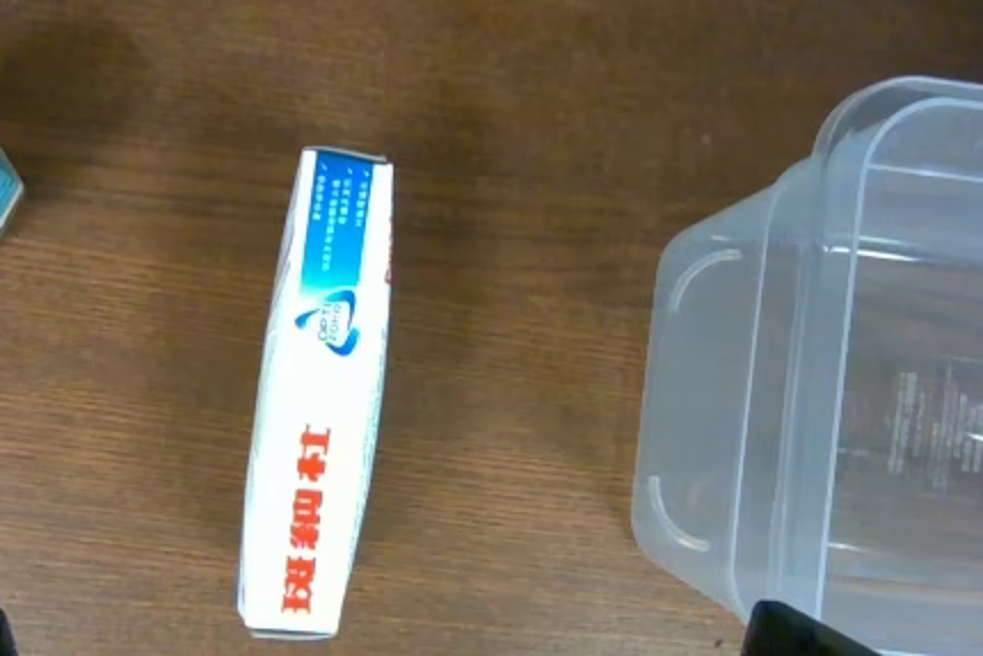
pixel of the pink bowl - not found
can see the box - Y
